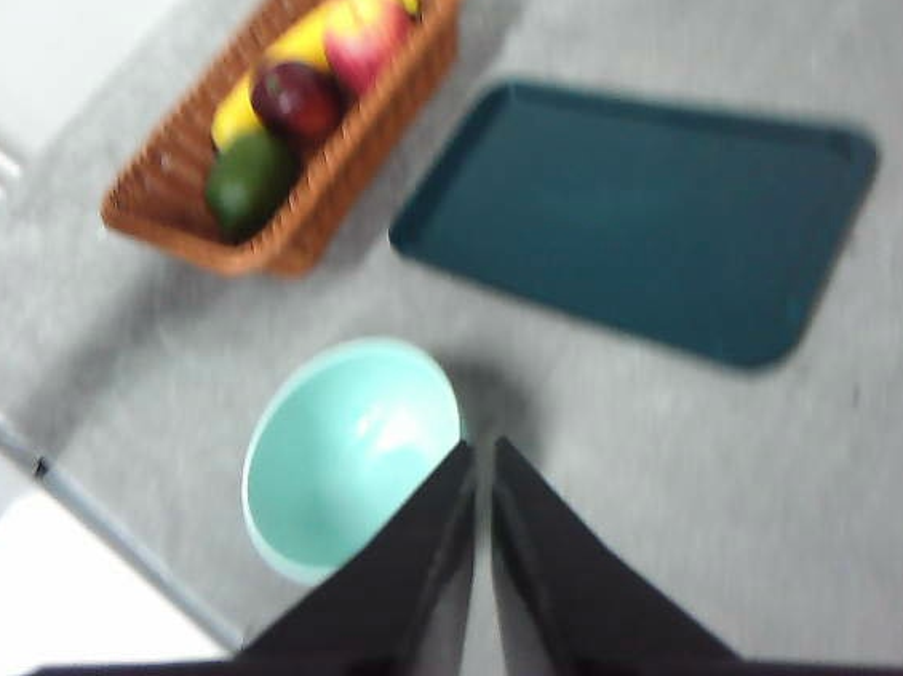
Is the tool tip closer to the avocado or the dark tray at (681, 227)? Reply in plain English.
If you compare the avocado and the dark tray, the one nearest the gripper jaws is the dark tray.
Give the lateral move that would center the gripper on the teal bowl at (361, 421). Roughly is fine. Reply in plain English.
Lining my fingers up with the teal bowl takes a sideways move of 7 centimeters left.
how far ahead along the gripper direction is the teal bowl
Roughly is fine. Reply in plain English.
Along where the gripper points, the separation between its tips and the teal bowl is 25 centimeters.
